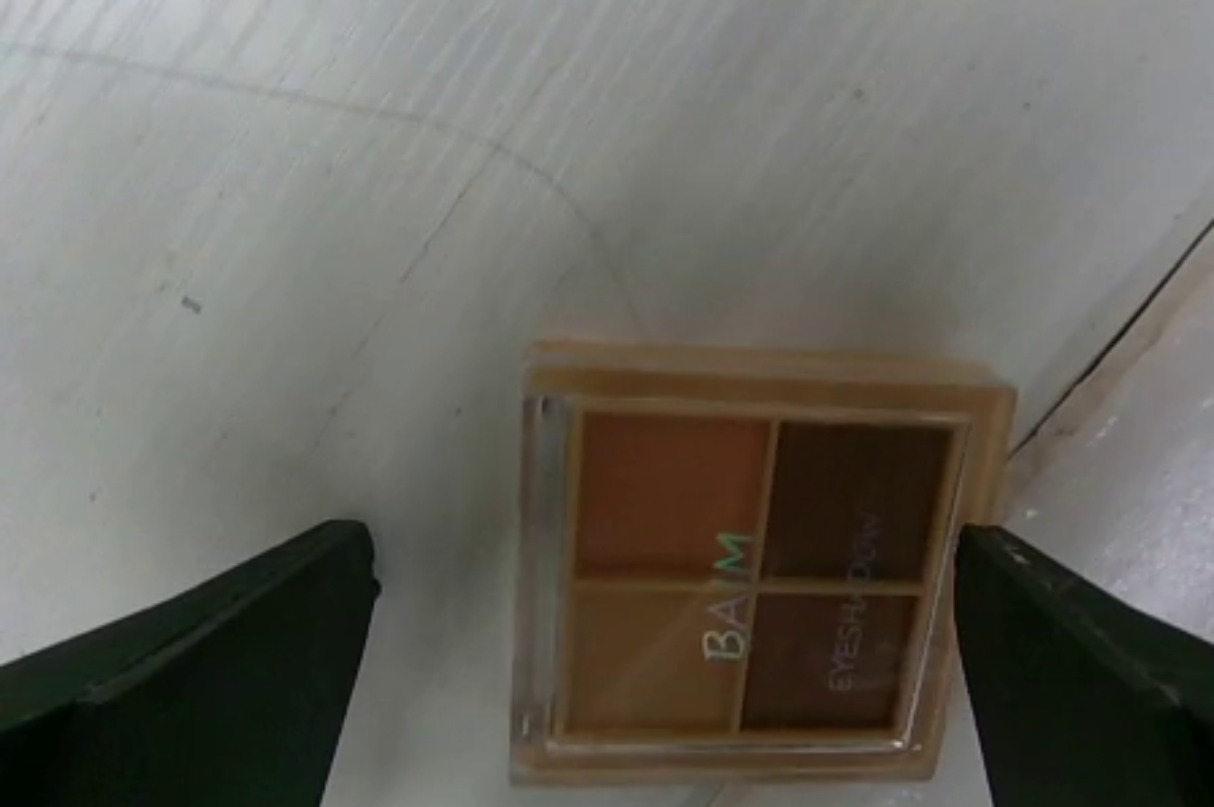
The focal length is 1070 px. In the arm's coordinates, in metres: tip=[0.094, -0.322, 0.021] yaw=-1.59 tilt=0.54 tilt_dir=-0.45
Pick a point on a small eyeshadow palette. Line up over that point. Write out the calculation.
Small eyeshadow palette: pixel (746, 567)
Spot straight below the gripper: (655, 544)
Error right in the image ≈ 0.013 m
Error up in the image ≈ -0.005 m
Image right, in the arm's axes = (cos(yaw), sin(yaw)) = (cos(-1.59), sin(-1.59)) = (-0.019, -1.000)
Image up, in the arm's axes = (-sin(yaw), cos(yaw)) = (1.000, -0.019)
Move = error right * image right + error up * image up = 0.013 * (-0.019, -1.000) + (-0.005) * (1.000, -0.019) = (-0.005, -0.013) m
Target = tip + move = (0.094, -0.322) + (-0.005, -0.013) = (0.089, -0.335) m
Length of the move = sqrt((-0.005)^2 + (-0.013)^2) = 0.014 m
Already lined up (within 0.02 m)? 0.014 < 0.02, so yes
